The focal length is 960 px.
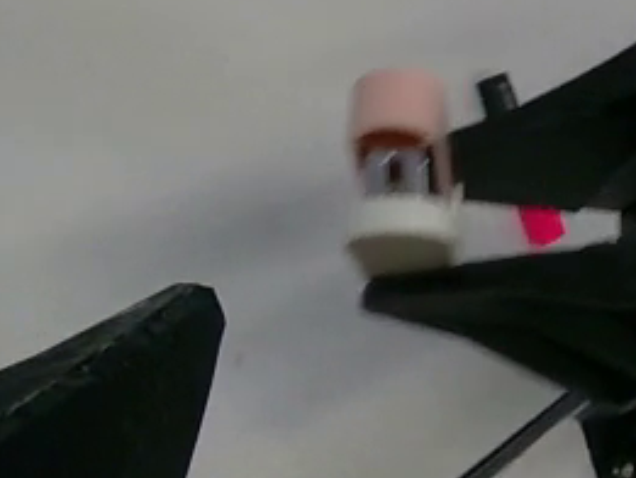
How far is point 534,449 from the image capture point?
54.2 cm

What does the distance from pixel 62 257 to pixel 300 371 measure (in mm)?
121

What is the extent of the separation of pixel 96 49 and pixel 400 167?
0.228 metres

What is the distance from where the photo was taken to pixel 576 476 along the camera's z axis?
56.3 cm

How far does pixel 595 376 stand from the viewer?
0.255 m

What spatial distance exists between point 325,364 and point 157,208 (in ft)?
0.359

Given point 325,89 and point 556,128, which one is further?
point 325,89

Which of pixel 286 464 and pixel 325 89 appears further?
pixel 325 89

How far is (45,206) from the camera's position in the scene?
1.270 feet

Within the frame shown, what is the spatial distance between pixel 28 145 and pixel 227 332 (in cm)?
11.2

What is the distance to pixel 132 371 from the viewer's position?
12.6 cm

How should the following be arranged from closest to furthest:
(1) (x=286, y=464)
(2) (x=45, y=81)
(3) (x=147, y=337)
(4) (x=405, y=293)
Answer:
(3) (x=147, y=337) → (4) (x=405, y=293) → (2) (x=45, y=81) → (1) (x=286, y=464)

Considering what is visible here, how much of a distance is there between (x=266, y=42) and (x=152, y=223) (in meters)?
0.109

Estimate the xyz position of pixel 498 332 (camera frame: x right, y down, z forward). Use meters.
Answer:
(0.048, 0.025, 0.253)

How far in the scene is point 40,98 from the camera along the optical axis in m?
0.391

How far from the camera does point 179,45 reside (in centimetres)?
43.3

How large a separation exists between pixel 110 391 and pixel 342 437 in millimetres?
352

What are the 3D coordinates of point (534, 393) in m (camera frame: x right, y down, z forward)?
(0.127, 0.091, 0.555)

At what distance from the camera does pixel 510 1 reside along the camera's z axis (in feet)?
1.930

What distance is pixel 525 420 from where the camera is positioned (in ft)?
1.797

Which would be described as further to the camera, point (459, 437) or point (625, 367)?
point (459, 437)

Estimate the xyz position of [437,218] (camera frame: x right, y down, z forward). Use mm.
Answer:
(27, -5, 215)

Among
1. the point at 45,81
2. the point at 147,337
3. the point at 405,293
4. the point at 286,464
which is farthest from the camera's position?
the point at 286,464
